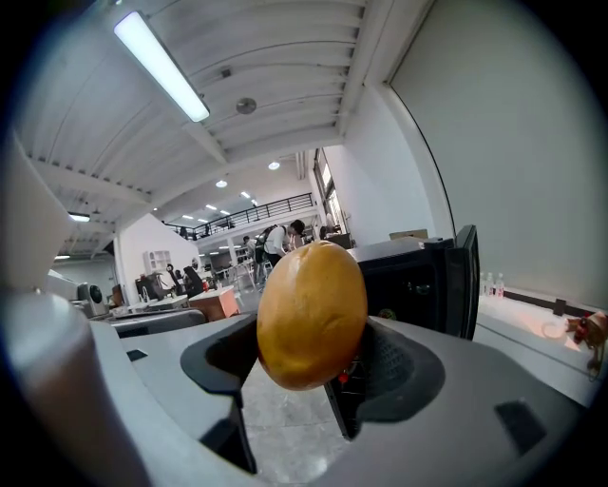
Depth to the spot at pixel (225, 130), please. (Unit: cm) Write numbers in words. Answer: one hundred sixty-two centimetres
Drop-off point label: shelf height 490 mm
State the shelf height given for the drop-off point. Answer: 490 mm
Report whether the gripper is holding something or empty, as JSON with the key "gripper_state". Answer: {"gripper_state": "holding something"}
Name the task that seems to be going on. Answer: Picking up and moving a fruit
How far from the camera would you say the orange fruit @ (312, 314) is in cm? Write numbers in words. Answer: six centimetres
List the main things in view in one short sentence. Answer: In view are a yellow-orange fruit, gripper jaws, an open black appliance-like box, clear bottles, a person, desks and ceiling lights.
